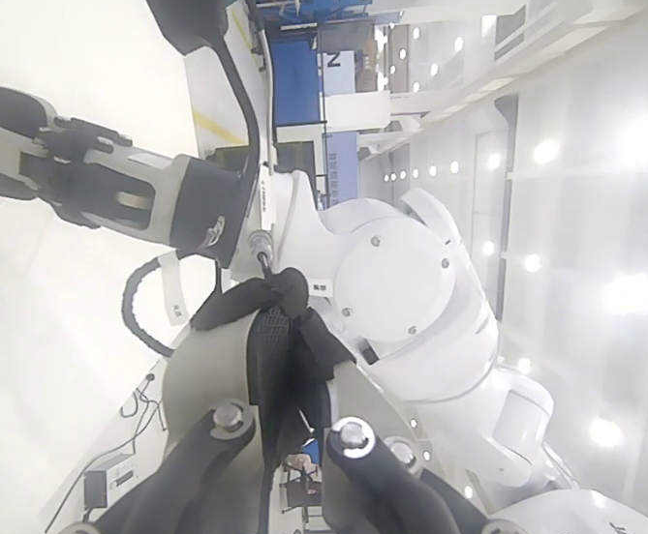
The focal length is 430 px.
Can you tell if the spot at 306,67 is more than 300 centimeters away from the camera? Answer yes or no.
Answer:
yes
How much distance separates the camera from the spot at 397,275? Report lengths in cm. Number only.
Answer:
26.0
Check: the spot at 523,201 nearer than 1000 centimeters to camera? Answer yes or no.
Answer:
yes
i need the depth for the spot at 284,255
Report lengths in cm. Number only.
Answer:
25.2
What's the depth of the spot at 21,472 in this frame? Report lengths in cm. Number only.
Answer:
29.5
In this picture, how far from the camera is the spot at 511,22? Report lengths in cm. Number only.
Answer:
582.0
